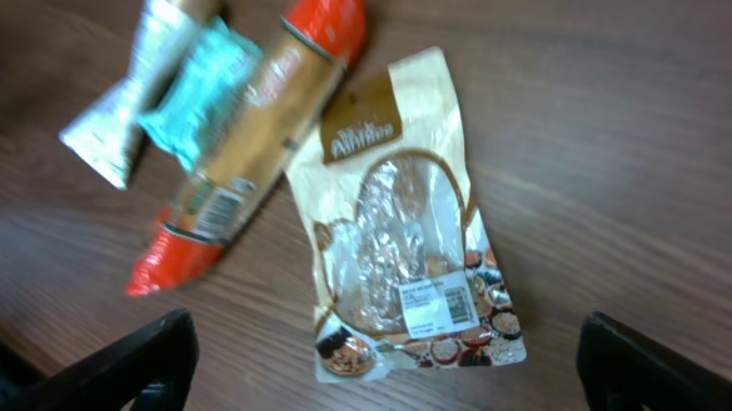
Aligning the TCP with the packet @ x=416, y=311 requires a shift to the right.
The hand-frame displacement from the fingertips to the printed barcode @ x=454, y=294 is 4.7 centimetres right, 11.6 centimetres down and 15.4 centimetres forward.
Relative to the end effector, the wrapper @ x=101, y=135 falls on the left.
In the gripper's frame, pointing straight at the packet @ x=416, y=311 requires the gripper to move down.
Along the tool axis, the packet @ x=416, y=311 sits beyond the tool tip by 15.0 centimetres.
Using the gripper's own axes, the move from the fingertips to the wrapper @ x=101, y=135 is 28.1 centimetres left, 4.9 centimetres down and 30.6 centimetres forward.
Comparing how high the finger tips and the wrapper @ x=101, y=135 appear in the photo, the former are lower.
